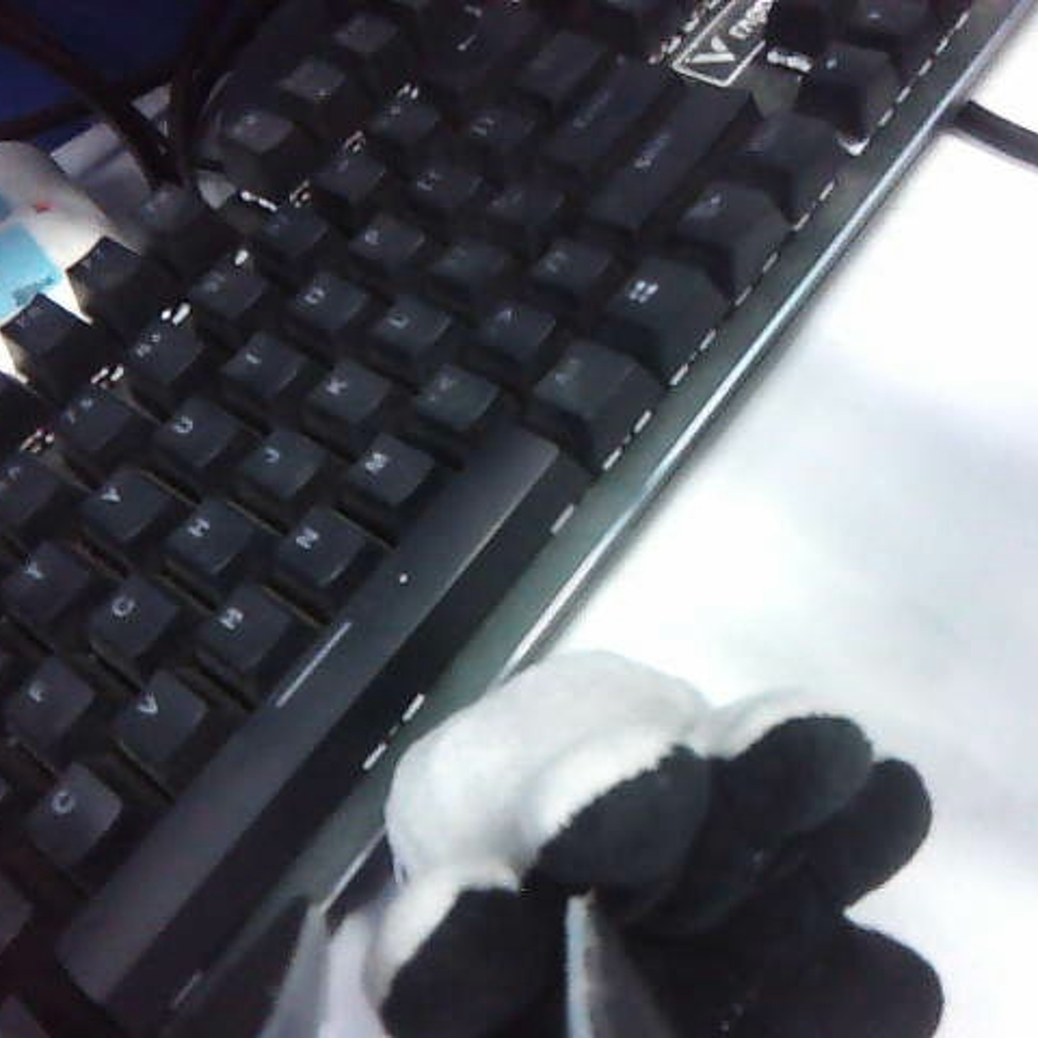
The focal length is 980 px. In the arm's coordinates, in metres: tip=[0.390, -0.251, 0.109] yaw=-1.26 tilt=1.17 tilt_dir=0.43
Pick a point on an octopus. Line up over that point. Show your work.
Octopus: pixel (651, 868)
Where the gripper would land: (491, 957)
Gap right in the picture ~ 0.018 m
Gap up in the picture ~ 0.010 m
Picture right, in the arm's axes = (cos(yaw), sin(yaw)) = (cos(-1.26), sin(-1.26)) = (0.306, -0.952)
Picture up, in the arm's axes = (-sin(yaw), cos(yaw)) = (0.952, 0.306)
Move = gap right * picture right + gap up * picture up = 0.018 * (0.306, -0.952) + 0.010 * (0.952, 0.306) = (0.015, -0.014) m
New position = tip + move = (0.390, -0.251) + (0.015, -0.014) = (0.405, -0.265) m
Length of the move = sqrt(0.015**2 + (-0.014)**2) = 0.021 m
Lined up to begin with (within 0.02 m)? 0.021 >= 0.02, so no
